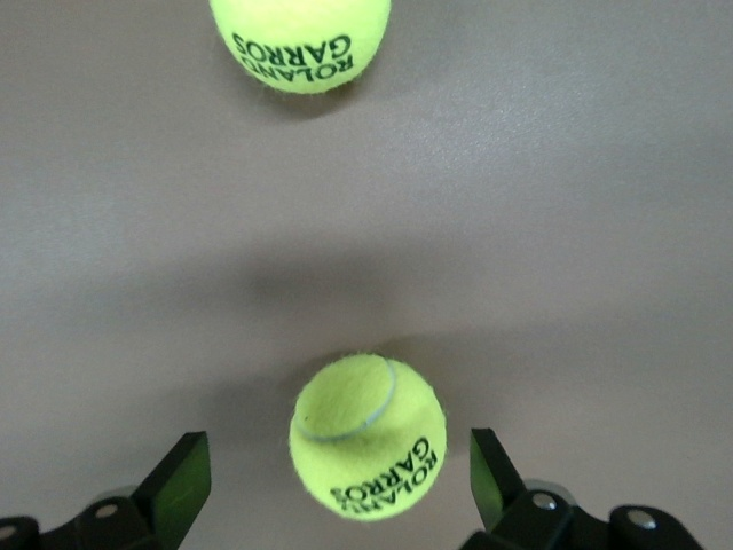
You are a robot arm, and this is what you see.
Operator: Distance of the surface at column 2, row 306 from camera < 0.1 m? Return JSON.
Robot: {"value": false}
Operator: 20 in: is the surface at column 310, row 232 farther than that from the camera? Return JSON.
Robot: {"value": false}
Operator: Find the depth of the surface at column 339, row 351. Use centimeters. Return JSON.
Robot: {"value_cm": 22.0}
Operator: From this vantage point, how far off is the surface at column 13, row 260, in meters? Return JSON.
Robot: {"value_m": 0.221}
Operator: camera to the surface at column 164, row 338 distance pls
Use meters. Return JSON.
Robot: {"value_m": 0.223}
